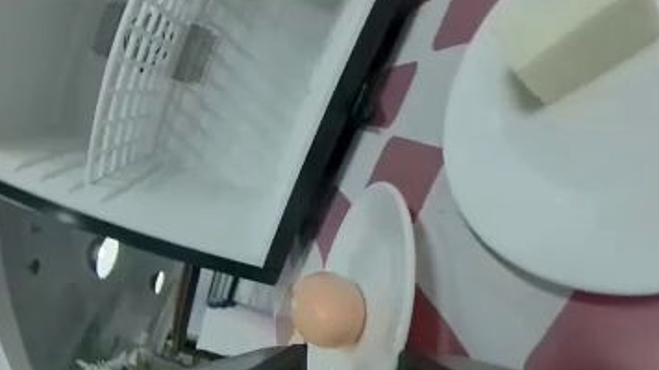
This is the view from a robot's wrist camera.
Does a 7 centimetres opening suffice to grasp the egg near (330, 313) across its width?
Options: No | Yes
Yes

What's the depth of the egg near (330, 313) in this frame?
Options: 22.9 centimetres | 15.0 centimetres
15.0 centimetres

